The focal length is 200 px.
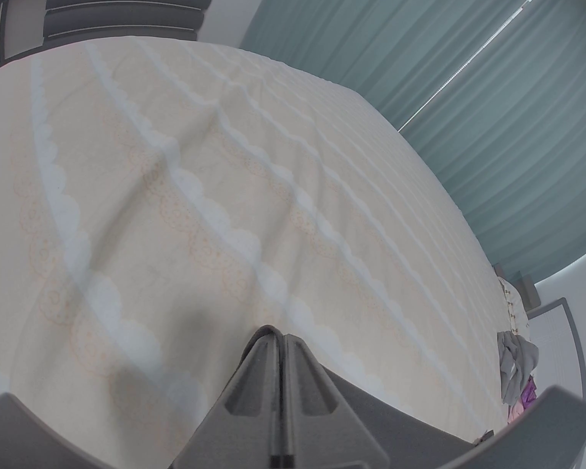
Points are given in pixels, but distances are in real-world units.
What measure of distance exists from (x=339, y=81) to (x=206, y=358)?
1.686m

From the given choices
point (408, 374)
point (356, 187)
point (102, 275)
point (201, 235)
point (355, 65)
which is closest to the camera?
point (102, 275)

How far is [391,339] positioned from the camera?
151mm

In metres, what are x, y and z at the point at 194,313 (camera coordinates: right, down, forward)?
(-0.048, 0.039, 0.087)

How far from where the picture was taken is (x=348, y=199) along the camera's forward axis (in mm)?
217

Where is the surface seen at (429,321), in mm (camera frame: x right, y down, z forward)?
(165, 102, 199)

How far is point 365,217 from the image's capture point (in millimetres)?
219

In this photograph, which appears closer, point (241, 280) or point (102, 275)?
point (102, 275)

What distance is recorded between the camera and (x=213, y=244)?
0.110 meters

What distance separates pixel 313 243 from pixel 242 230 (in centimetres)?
5.7

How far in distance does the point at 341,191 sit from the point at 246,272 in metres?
0.151

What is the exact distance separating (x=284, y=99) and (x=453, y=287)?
0.434 m

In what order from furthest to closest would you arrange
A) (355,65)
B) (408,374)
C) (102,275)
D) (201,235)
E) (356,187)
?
(355,65), (356,187), (408,374), (201,235), (102,275)

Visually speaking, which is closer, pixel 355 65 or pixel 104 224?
pixel 104 224

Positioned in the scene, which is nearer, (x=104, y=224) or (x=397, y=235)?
(x=104, y=224)

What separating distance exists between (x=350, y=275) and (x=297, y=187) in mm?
89

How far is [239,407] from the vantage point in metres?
0.046

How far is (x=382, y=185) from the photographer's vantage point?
1.000ft

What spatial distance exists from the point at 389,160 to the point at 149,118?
465 millimetres

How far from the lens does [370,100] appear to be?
1.183 metres

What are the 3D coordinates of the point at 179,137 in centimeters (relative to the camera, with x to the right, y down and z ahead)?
(-8.6, -7.5, 12.9)

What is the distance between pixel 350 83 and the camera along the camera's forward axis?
46.79 inches

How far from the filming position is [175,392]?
0.063 metres
